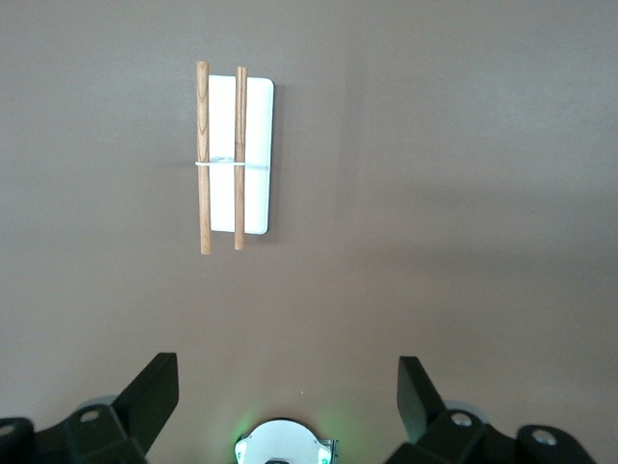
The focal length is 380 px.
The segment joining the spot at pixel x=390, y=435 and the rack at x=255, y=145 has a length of fifty-nine centimetres.
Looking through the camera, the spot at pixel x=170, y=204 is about sixty-two centimetres away.
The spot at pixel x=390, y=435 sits seventy-two centimetres from the camera.
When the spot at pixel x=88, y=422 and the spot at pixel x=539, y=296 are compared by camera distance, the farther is the spot at pixel x=539, y=296.
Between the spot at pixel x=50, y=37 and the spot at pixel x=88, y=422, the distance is sixty-seven centimetres.
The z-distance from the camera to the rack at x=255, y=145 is fifty-eight centimetres.
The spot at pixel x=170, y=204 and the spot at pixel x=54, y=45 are twenty-nine centimetres apart.
